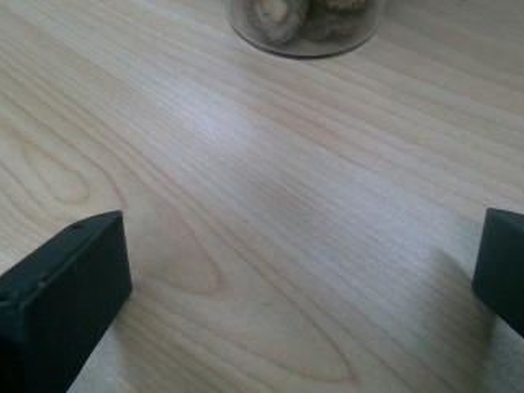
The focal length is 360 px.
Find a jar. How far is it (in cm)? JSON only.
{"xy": [292, 28], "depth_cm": 10.6}
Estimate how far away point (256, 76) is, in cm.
11.0
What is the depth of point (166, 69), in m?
0.11
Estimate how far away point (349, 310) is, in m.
0.08
